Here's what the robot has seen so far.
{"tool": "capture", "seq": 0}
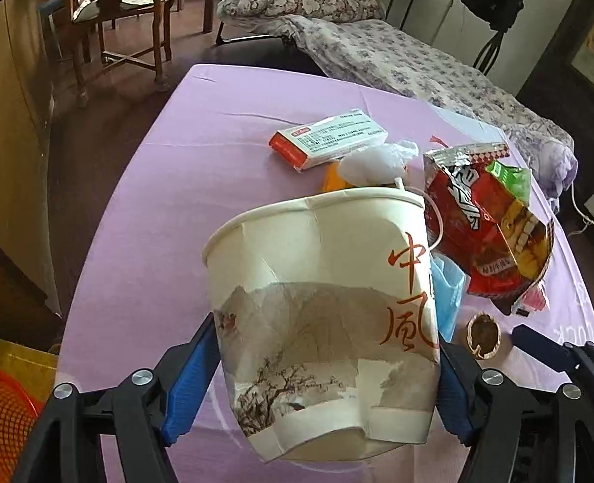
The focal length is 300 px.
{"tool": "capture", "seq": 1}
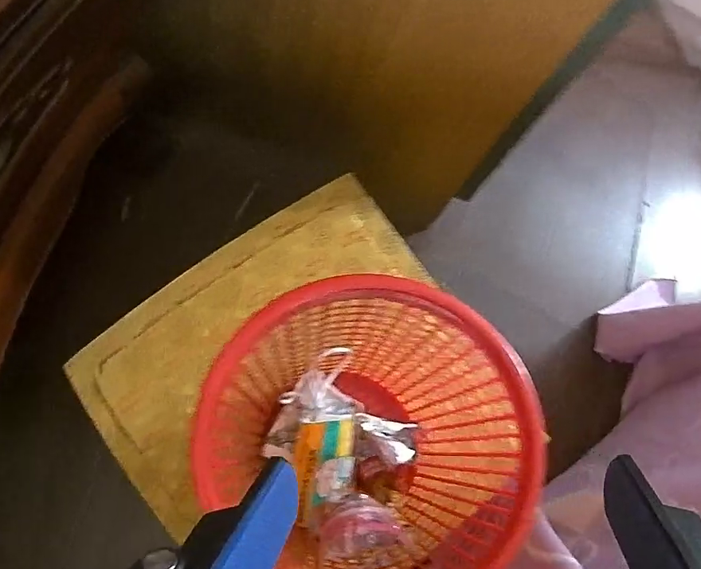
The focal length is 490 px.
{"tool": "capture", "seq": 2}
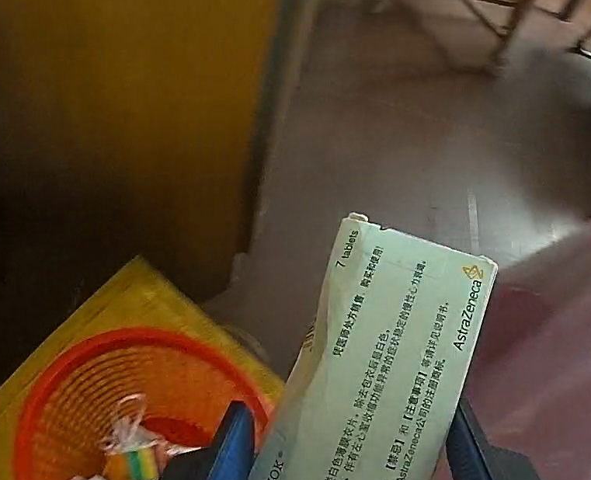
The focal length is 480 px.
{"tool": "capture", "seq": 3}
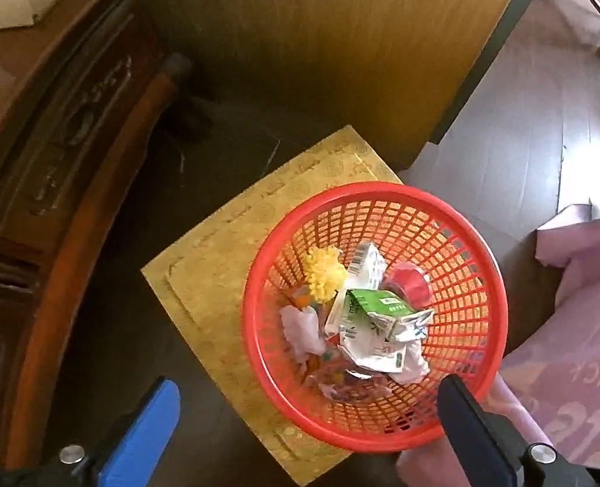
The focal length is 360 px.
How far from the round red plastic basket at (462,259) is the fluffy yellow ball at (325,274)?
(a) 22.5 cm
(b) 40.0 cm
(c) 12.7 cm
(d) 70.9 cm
c

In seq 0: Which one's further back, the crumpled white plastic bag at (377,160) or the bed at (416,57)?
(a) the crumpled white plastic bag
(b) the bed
b

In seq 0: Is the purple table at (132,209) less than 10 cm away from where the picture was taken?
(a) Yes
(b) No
b

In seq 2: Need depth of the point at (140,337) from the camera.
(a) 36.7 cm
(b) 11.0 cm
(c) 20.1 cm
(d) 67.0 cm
a

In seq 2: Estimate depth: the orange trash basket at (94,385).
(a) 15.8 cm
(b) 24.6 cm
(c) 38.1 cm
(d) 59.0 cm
c

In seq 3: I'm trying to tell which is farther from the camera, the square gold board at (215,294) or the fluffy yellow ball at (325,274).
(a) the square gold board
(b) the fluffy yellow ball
a

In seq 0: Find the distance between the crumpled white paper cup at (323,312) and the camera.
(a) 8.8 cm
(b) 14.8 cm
a

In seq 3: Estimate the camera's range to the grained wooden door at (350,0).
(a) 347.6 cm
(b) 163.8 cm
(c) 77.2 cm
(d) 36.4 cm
d

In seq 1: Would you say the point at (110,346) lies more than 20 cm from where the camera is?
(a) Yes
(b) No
a

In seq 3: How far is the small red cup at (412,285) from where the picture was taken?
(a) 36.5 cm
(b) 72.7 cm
a

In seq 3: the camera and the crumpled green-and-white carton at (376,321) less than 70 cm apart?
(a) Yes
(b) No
a

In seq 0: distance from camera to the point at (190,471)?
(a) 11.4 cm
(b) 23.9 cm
a

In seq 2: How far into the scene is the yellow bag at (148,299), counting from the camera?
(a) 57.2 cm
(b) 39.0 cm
a

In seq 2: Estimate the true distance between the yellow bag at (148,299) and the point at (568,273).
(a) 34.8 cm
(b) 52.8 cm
b

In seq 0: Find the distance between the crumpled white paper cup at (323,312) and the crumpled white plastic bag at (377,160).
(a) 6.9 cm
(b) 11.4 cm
b

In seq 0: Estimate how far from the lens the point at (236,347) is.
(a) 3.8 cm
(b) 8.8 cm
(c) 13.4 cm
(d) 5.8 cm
b

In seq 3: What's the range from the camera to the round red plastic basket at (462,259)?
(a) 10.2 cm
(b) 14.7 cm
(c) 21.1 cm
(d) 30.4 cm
d

